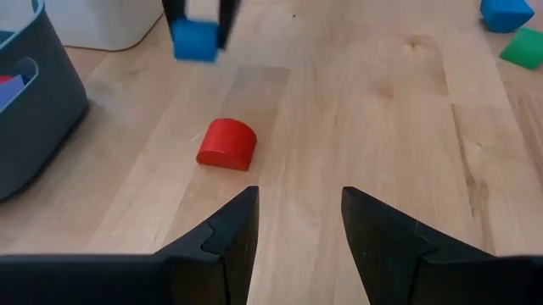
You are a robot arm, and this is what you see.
If a text caption were centered exactly between the small red block at (226,148) and the green bar, on which side of the caption would the green bar be: right or left?
=> right
A horizontal line sweeps up the photo from the bottom edge. Which of the green bar or the small red block at (226,148) does it touch first?
=> the small red block
From this camera angle, which side of the small red block at (226,148) should you search to find the green bar: left or right?
=> right
Scanning the photo from top to bottom, do you reach the green bar before the small red block at (226,148)?
=> yes
